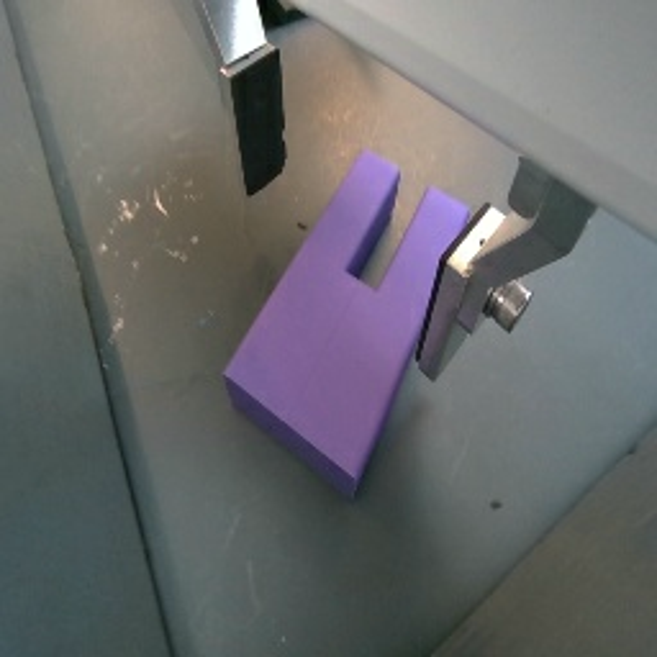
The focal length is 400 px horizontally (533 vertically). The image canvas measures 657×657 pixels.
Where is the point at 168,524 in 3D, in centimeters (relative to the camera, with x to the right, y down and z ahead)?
(-5.2, 5.0, 13.4)

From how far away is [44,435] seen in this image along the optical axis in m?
0.12

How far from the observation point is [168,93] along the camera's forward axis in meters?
0.22

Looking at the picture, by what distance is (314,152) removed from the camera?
0.21 metres

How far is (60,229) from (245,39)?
9.8 centimetres

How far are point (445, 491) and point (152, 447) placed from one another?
106 millimetres

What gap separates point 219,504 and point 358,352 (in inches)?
2.43

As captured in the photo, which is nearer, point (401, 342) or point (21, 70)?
point (401, 342)

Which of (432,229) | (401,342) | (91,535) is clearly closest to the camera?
(91,535)

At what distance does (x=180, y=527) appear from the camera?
0.440 ft

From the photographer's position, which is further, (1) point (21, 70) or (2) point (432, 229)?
(1) point (21, 70)

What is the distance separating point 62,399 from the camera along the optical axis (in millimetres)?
130

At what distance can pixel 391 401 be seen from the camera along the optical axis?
0.14 m

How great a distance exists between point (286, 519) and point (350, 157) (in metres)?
0.14

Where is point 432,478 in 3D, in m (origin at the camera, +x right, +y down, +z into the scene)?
(0.040, 0.040, 0.143)

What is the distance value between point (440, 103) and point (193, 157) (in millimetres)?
138

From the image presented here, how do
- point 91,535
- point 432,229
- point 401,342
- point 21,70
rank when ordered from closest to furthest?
point 91,535 → point 401,342 → point 432,229 → point 21,70

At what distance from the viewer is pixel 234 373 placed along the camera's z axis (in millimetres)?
135

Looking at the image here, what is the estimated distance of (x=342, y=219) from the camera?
16.3 centimetres

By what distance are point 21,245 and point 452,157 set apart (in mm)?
197

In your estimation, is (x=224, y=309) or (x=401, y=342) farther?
(x=224, y=309)

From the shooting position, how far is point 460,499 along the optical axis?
140 millimetres

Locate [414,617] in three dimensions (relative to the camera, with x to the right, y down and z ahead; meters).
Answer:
(0.030, 0.068, 0.126)
